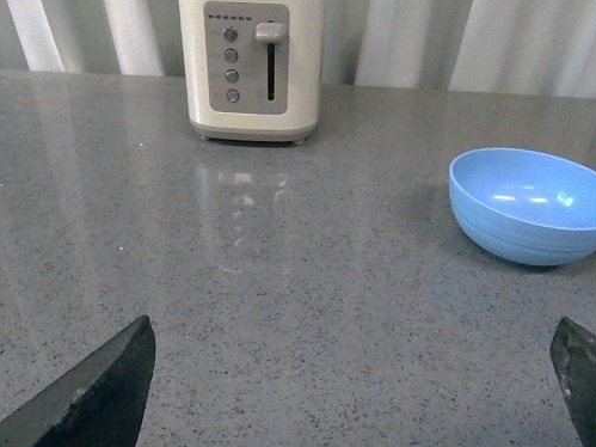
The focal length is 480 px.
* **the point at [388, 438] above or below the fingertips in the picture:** below
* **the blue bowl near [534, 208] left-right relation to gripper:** right
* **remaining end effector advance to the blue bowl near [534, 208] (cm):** 29.9
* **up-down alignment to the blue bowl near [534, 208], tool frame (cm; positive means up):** -12.2
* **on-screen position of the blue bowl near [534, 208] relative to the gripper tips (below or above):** above
